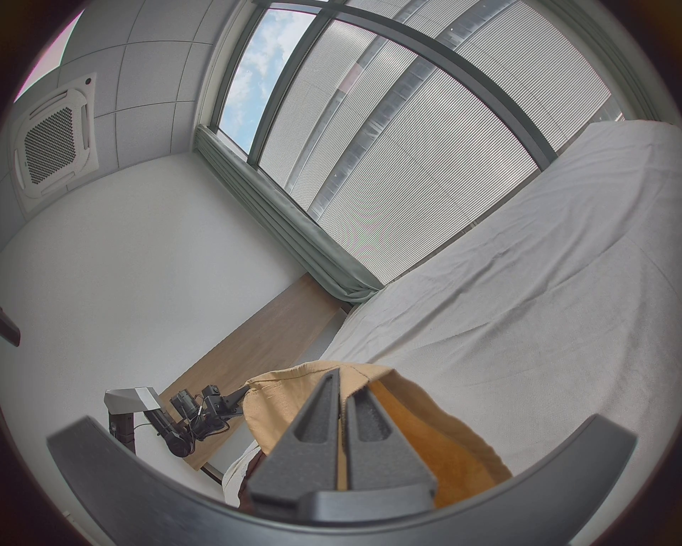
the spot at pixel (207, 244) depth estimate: 118.4 cm.
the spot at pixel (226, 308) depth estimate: 104.0 cm.
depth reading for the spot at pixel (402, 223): 110.3 cm.
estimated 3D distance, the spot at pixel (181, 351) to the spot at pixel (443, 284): 132.9 cm.
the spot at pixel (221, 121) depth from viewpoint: 147.8 cm.
